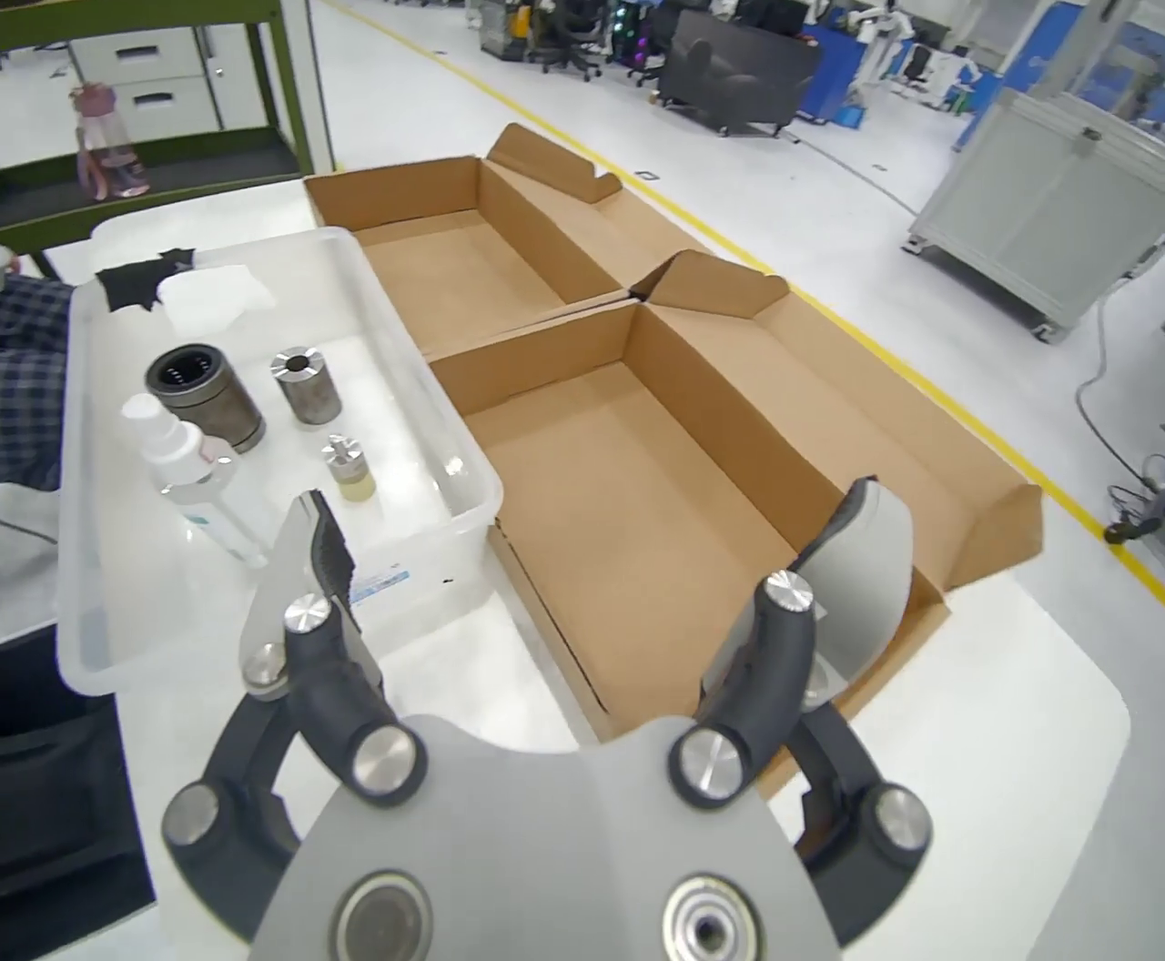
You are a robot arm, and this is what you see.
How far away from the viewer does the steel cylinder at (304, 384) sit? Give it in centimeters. 32.6 centimeters
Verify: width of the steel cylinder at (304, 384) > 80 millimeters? no
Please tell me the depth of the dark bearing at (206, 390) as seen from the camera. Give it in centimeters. 28.7 centimeters
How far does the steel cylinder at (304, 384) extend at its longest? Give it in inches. 2.5 inches
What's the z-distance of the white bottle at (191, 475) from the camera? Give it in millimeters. 212 millimeters
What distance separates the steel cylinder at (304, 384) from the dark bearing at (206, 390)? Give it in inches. 2.4 inches
